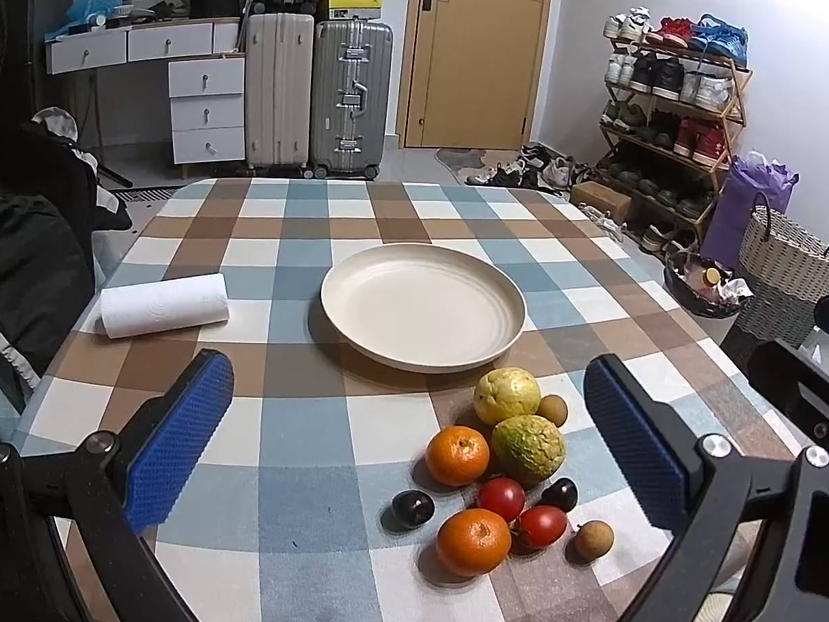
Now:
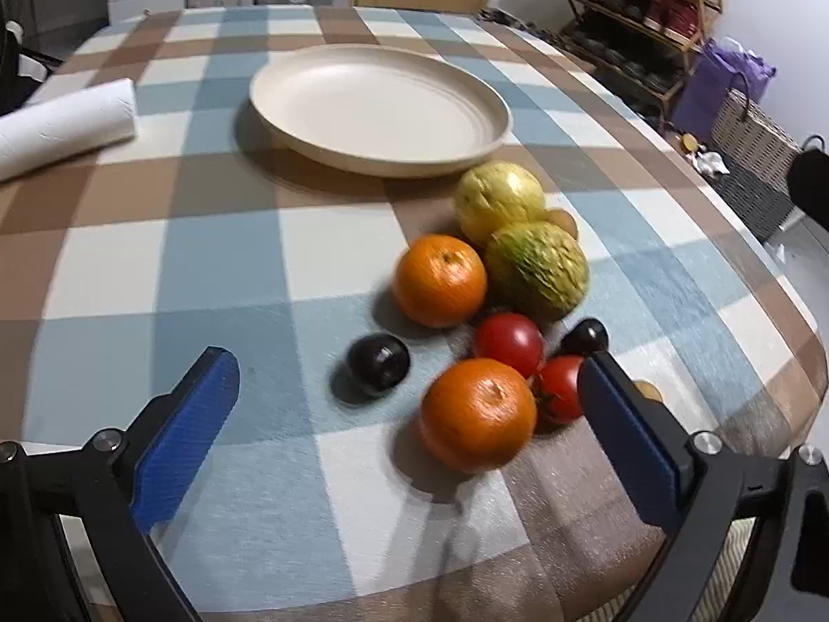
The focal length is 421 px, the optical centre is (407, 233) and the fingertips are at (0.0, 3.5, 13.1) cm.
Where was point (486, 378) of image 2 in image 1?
[478, 521]
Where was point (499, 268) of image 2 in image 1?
[498, 448]
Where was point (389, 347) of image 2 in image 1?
[420, 499]
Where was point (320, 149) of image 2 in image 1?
[376, 354]
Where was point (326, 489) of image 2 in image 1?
[374, 582]
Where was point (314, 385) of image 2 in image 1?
[370, 520]
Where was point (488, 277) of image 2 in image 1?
[491, 454]
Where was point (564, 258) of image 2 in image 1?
[542, 442]
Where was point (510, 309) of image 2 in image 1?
[503, 475]
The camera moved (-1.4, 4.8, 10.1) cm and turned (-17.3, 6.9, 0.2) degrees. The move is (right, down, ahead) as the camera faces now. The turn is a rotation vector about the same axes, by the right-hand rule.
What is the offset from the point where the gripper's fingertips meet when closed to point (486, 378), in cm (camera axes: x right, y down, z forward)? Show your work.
Same point in image 1: (478, 521)
Lens distortion: too large to triangulate
Depth by eye: about 13.5 cm
Right of the camera: about 2.7 cm
Down from the camera: about 4.9 cm
From the fingertips = (right, down, depth) - fingertips = (2.7, 4.9, 13.5) - (0.0, 3.5, 13.1) = (2.7, 1.4, 0.4) cm
If I closed now, would that point be between the fingertips? maybe
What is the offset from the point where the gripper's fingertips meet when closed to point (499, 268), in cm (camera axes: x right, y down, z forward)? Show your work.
Same point in image 1: (498, 448)
Lens distortion: too large to triangulate
Depth by eye: about 19.1 cm
Right of the camera = (x - centre x) * depth / focal length = (499 - 407) * 19.1 / 421 = 4.2 cm
Down from the camera = (y - centre y) * depth / focal length = (268 - 233) * 19.1 / 421 = 1.6 cm
From the fingertips = (right, down, depth) - fingertips = (4.2, 1.6, 19.1) - (0.0, 3.5, 13.1) = (4.2, -1.9, 6.0) cm
If I closed now, would that point be between the fingertips? no
